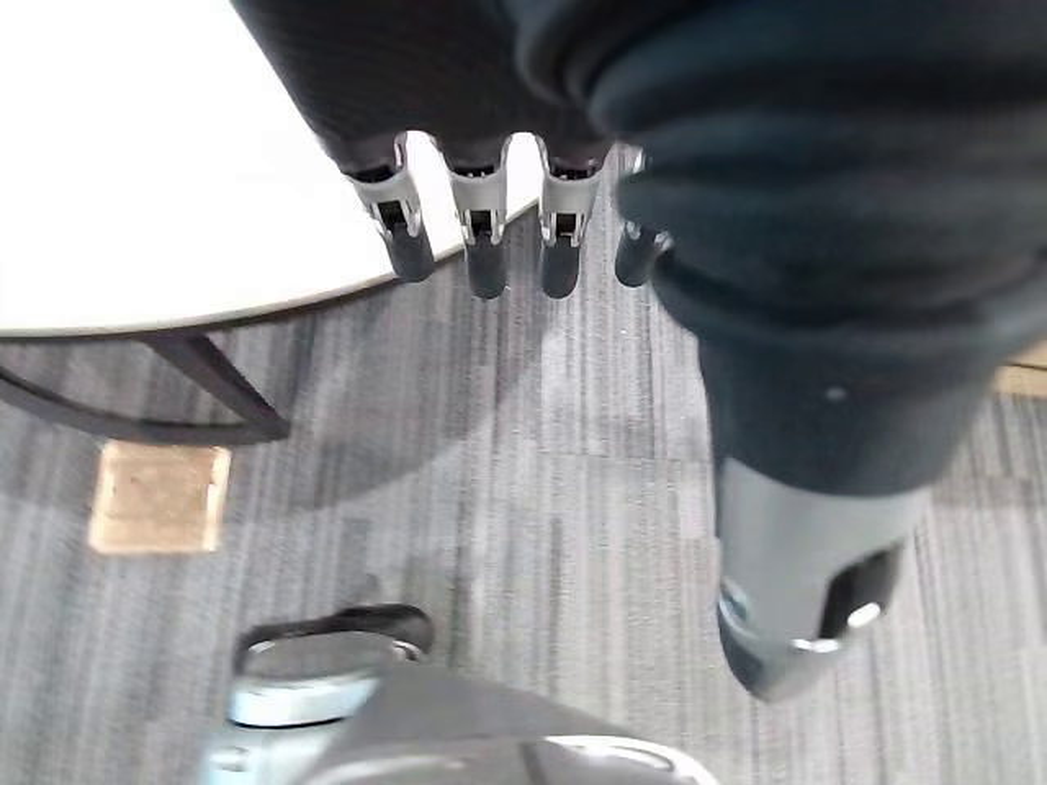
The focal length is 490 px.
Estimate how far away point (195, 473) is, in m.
0.59
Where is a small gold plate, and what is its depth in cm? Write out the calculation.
Pixel: (157, 494)
Edges: (156, 552), (163, 447)
Span in pixels = sqrt((163 - 156)^2 + (552 - 447)^2) = 105 px
Real span ≈ 12.0 cm
Distance = focal length * real span / span in pixels = 490 * 12.0 / 105 = 56.0 cm
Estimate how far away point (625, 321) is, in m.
0.74
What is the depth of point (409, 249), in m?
0.15
